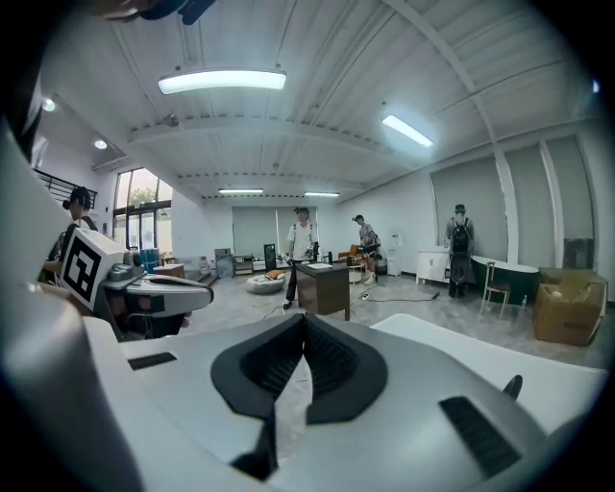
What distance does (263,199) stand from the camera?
5.449 m

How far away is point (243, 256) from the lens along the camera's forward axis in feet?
17.135

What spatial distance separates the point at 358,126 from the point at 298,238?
2.150 m

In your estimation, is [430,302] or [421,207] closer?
[430,302]

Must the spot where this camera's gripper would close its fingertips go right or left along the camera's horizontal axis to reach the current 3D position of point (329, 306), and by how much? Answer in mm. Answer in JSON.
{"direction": "right", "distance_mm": 266}

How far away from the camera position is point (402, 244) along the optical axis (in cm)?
360.0

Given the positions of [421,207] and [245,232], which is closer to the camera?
[421,207]

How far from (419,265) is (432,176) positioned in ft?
7.024

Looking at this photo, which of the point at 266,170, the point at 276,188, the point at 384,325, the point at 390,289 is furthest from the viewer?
the point at 276,188

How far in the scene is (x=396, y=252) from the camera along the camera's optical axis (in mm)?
3596

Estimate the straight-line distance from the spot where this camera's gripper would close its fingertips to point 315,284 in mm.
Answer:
1614

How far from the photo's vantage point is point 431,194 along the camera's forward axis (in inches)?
106.25

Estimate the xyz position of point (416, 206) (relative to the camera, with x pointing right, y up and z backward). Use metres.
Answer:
(2.752, 0.928, -3.105)

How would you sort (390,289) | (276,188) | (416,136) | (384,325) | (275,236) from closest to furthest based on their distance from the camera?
(384,325)
(416,136)
(390,289)
(276,188)
(275,236)

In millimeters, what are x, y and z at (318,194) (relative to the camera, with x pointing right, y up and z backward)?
(333, 1531, -4450)

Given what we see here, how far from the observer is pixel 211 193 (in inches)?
171.23

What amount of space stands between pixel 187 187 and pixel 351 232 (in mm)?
5870

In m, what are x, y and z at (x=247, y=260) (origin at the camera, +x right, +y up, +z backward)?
(-2.306, -0.694, -5.229)

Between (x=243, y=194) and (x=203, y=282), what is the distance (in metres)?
3.301

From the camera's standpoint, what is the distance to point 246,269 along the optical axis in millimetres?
5141

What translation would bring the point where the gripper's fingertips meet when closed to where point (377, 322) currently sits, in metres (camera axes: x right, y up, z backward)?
(0.915, -0.996, -1.545)

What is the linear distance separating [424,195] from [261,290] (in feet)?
14.648

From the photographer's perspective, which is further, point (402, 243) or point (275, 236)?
point (275, 236)

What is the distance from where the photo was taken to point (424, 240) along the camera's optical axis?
118.25 inches

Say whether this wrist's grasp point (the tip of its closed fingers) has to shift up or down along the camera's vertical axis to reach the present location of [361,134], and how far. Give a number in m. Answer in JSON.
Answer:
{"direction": "up", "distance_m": 1.962}

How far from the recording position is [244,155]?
2.541 meters

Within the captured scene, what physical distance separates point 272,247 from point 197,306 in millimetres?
5024
